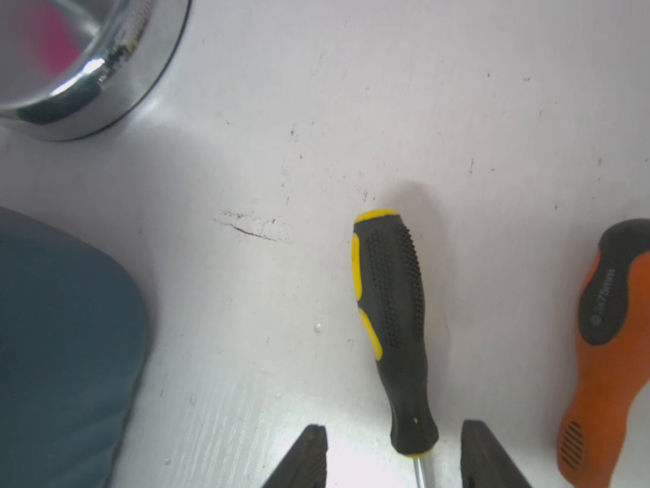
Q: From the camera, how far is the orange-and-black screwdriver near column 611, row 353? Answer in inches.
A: 3.2 inches
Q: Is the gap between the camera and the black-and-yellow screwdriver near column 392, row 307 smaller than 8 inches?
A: yes
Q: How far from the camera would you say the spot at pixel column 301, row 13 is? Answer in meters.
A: 0.156 meters
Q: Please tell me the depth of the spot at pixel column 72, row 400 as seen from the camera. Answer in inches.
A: 4.7 inches
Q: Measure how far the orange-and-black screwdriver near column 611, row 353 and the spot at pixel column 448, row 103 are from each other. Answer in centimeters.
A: 10.7 centimeters
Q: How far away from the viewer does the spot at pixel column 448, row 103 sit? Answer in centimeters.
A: 12.7 centimeters
